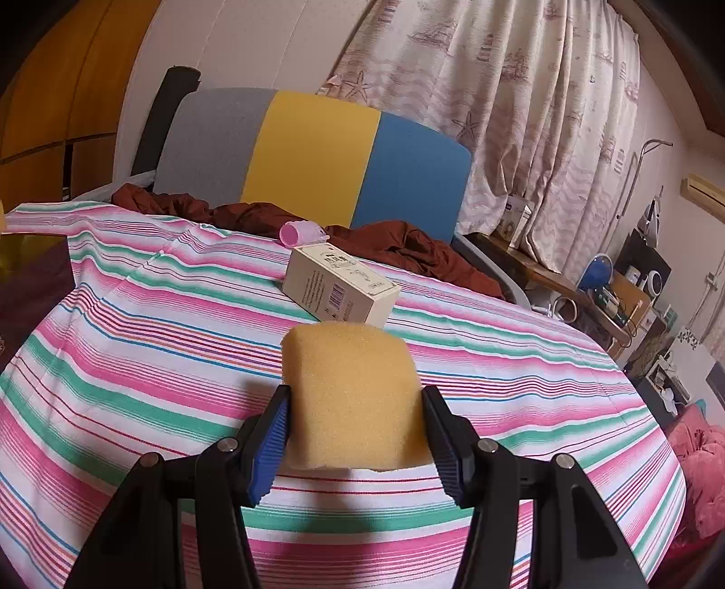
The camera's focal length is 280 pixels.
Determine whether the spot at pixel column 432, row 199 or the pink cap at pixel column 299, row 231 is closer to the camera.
The pink cap at pixel column 299, row 231
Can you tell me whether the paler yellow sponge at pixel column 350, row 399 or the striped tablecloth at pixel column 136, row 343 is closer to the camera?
The paler yellow sponge
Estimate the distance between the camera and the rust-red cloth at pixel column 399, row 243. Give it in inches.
22.5 in
